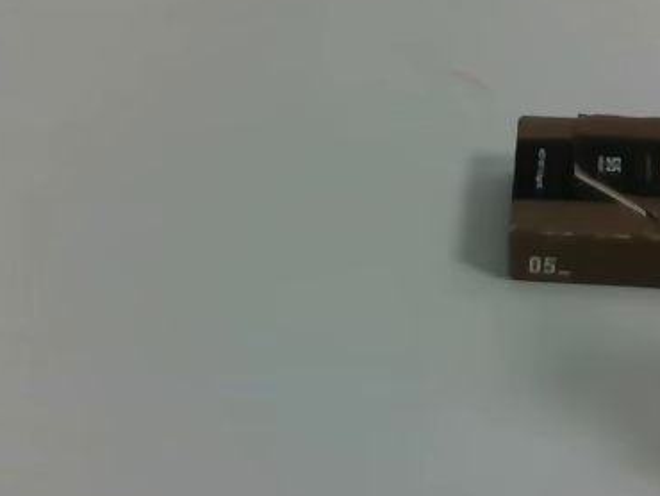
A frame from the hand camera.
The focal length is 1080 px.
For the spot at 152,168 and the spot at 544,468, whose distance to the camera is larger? spot at 152,168
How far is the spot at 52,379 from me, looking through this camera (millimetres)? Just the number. 462
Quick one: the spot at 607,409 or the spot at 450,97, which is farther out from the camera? spot at 450,97
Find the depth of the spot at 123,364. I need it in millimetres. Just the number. 463
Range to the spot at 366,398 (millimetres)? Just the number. 438
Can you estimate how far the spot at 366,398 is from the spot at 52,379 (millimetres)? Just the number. 133
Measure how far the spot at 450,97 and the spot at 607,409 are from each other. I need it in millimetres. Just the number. 199
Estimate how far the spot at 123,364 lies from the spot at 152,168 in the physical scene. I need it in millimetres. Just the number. 117
